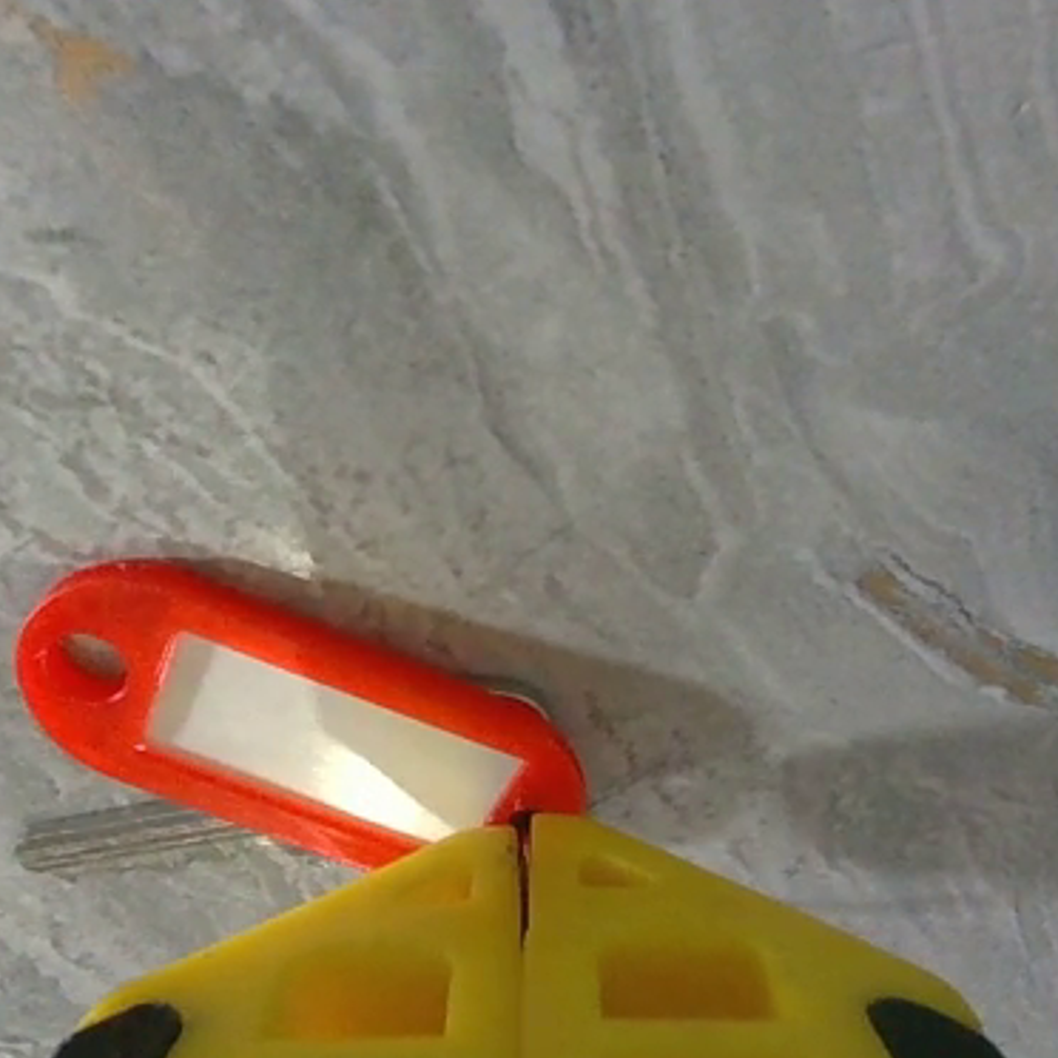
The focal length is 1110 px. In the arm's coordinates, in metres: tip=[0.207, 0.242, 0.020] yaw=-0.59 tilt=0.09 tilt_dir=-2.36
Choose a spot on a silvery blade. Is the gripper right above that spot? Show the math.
Silvery blade: pixel (123, 840)
Going straight down, the gripper lands at: (522, 826)
Error right in the picture ≈ -0.038 m
Error up in the picture ≈ -0.005 m
Picture right, in the arm's axes = (cos(yaw), sin(yaw)) = (cos(-0.59), sin(-0.59)) = (0.831, -0.556)
Picture up, in the arm's axes = (-sin(yaw), cos(yaw)) = (0.556, 0.831)
Move = error right * picture right + error up * picture up = -0.038 * (0.831, -0.556) + (-0.005) * (0.556, 0.831) = (-0.034, 0.017) m
Target = tip + move = (0.207, 0.242) + (-0.034, 0.017) = (0.173, 0.259) m
Distance to move = sqrt((-0.034)^2 + 0.017^2) = 0.038 m
Lined up (within 0.02 m)? 0.038 >= 0.02, so no
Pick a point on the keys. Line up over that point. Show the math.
Keys: pixel (280, 729)
Going straight down, the gripper lands at: (522, 826)
Error right in the picture ≈ -0.021 m
Error up in the picture ≈ 0.011 m
Picture right, in the arm's axes = (cos(yaw), sin(yaw)) = (cos(-0.59), sin(-0.59)) = (0.831, -0.556)
Picture up, in the arm's axes = (-sin(yaw), cos(yaw)) = (0.556, 0.831)
Move = error right * picture right + error up * picture up = -0.021 * (0.831, -0.556) + 0.011 * (0.556, 0.831) = (-0.011, 0.021) m
Target = tip + move = (0.207, 0.242) + (-0.011, 0.021) = (0.196, 0.263) m
Distance to move = sqrt((-0.011)^2 + 0.021^2) = 0.024 m
Lined up before the move (within 0.02 m)? 0.024 >= 0.02, so no
